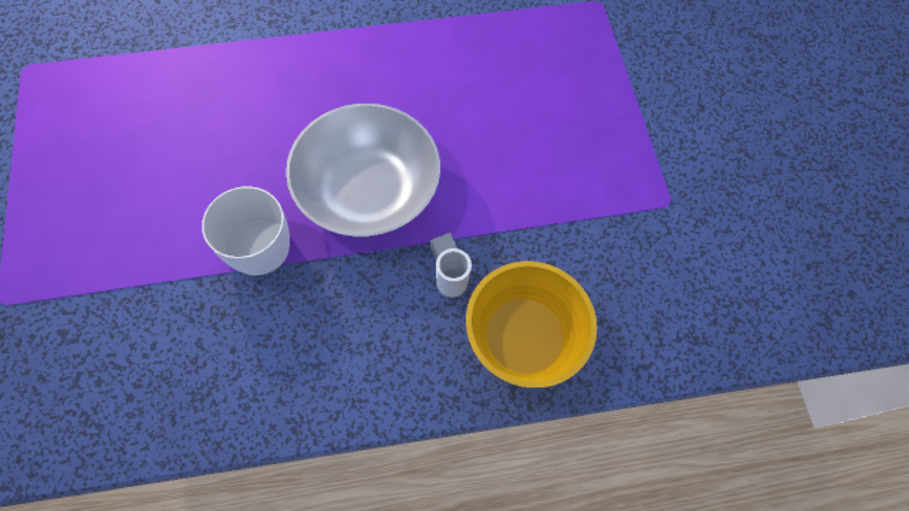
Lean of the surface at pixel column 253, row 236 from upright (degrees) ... 90 deg
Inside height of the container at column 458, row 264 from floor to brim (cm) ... 4.3 centimetres
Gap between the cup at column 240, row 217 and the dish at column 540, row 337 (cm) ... 17.3 centimetres
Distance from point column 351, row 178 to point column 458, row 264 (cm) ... 14.3 centimetres
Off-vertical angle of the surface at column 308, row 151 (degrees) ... 34 deg
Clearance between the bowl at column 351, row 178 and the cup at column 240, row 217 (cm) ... 1.4 centimetres
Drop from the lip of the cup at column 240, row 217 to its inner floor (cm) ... 5.0 centimetres
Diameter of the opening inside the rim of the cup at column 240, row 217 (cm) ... 6.6 centimetres
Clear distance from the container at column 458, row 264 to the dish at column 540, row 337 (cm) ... 1.3 centimetres
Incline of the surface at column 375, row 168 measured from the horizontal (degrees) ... 0 deg
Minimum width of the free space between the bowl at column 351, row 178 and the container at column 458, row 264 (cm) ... 4.3 centimetres
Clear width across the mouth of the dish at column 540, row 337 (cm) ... 10.1 centimetres
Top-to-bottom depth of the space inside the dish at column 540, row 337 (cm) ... 4.2 centimetres
